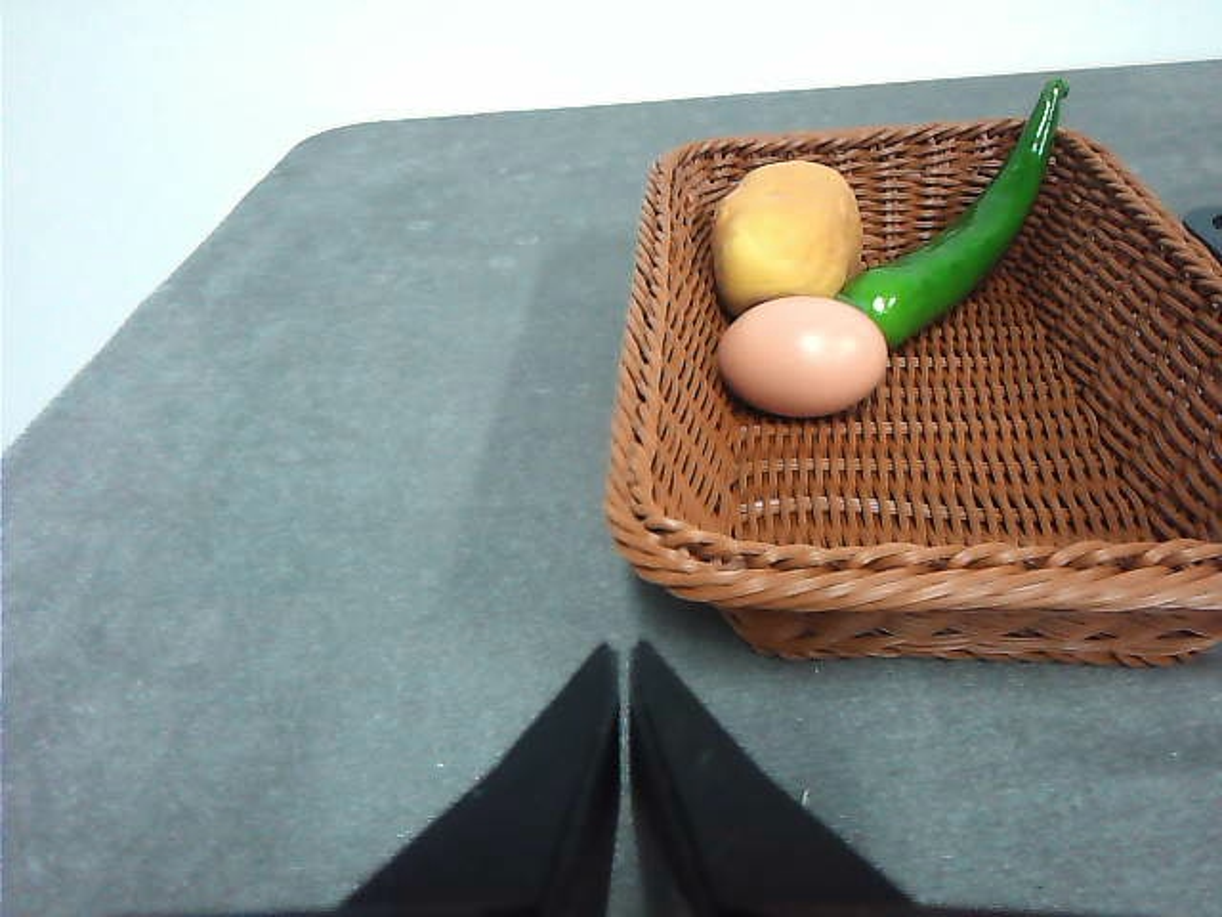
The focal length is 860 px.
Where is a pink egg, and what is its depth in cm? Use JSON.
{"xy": [799, 354], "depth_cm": 29.9}
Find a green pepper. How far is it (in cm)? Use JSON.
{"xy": [905, 295], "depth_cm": 33.7}
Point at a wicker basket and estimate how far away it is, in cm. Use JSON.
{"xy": [1016, 505], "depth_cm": 28.3}
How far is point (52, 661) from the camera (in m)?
0.273
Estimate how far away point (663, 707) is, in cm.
10.0
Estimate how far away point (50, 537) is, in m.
0.320
